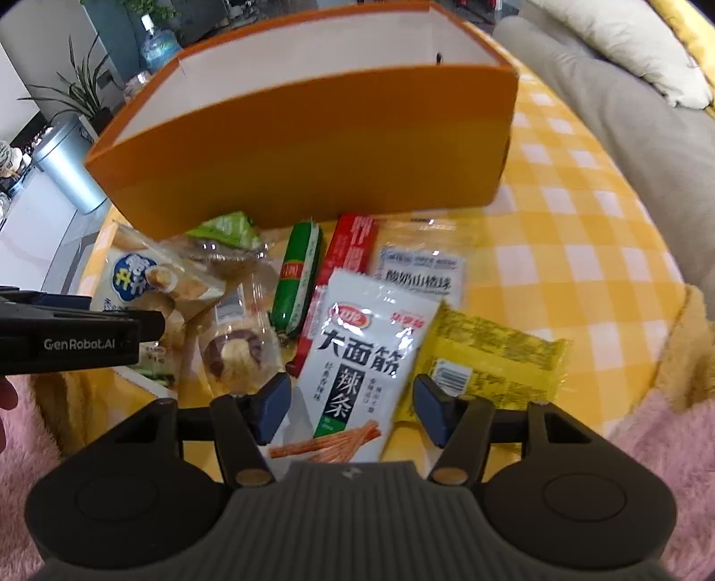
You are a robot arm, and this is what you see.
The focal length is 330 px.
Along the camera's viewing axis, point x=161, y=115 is 10 in out.
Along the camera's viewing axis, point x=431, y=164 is 8 in out.
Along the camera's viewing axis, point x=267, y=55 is 11 in out.
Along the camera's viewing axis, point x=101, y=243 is 11 in out.
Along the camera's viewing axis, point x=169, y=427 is 3 in out.
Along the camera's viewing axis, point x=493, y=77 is 6 in out.
